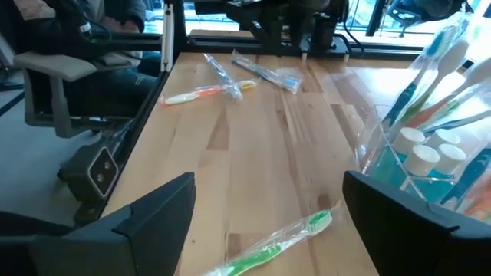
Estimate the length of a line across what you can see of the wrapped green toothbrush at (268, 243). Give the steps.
Real span: about 1.9 cm
Opposite edges: (265, 237), (275, 255)
Span in pixels = sqrt((275 - 265)^2 + (255 - 237)^2) = 21 px
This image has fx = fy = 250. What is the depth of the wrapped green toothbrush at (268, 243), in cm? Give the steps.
Distance = focal length * real span / span in pixels = 250 * 1.9 / 21 = 22.6 cm
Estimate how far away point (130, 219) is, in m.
0.064
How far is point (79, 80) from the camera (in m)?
0.897
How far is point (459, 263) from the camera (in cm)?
5.5
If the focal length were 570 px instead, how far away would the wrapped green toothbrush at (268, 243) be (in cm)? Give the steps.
Distance = focal length * real span / span in pixels = 570 * 1.9 / 21 = 51.6 cm
